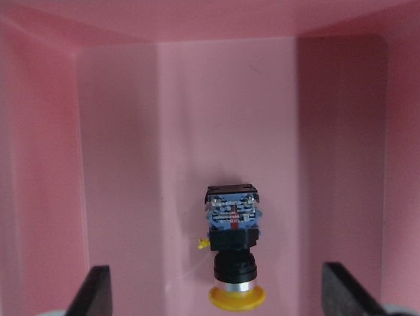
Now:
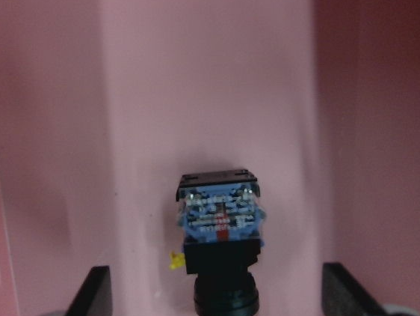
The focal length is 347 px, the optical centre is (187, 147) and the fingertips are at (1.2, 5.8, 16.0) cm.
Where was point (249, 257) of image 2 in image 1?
[251, 241]
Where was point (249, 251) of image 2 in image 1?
[251, 237]
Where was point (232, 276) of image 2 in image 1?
[239, 253]
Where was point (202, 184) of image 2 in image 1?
[222, 193]
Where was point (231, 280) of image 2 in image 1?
[239, 255]
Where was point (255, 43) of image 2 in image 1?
[258, 101]
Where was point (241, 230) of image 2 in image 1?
[246, 223]
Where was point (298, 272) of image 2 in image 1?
[285, 254]
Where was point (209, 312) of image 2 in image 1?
[224, 276]
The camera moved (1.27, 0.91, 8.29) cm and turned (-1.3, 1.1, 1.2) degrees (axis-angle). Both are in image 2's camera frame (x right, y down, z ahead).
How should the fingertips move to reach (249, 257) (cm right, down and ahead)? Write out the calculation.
In image 1: (251, 241)
Lens distortion: small
Corrected for the turn = (251, 241) rotated by (1.3, -1.1, -1.2) degrees = (246, 231)
Disparity in y = 231 - 257 = -26 px
Pixels from centre = 231 - 147 = 84 px
Depth = (focal length * move down - pixels from centre * move ahead) / disparity = (347 * 0.91 - 84 * 8.29) / (-26) = (315.77 - 696.36) / (-26) = -380.59 / (-26) = 14.6 cm
Right of the camera = (x - centre x) * depth / focal length = (249 - 187) * 14.6 / 347 = 2.6 cm
Down from the camera = (y - centre y) * depth / focal length = (257 - 147) * 14.6 / 347 = 4.6 cm
From the fingertips = (right, down, depth) - fingertips = (2.6, 4.6, 14.6) - (1.2, 5.8, 16.0) = (1.4, -1.2, -1.4) cm
Between the fingers? maybe
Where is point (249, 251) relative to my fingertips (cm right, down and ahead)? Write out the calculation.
In image 1: (251, 237)
Lens distortion: small
Corrected for the turn = (251, 237) rotated by (1.3, -1.1, -1.2) degrees = (246, 227)
Disparity in y = 227 - 251 = -24 px
Pixels from centre = 227 - 147 = 80 px
Depth = (focal length * move down - pixels from centre * move ahead) / disparity = (347 * 0.91 - 80 * 8.29) / (-24) = (315.77 - 663.2) / (-24) = -347.43 / (-24) = 14.5 cm
Right of the camera = (x - centre x) * depth / focal length = (249 - 187) * 14.5 / 347 = 2.6 cm
Down from the camera = (y - centre y) * depth / focal length = (251 - 147) * 14.5 / 347 = 4.3 cm
From the fingertips = (right, down, depth) - fingertips = (2.6, 4.3, 14.5) - (1.2, 5.8, 16.0) = (1.4, -1.5, -1.5) cm
Between the fingers? maybe
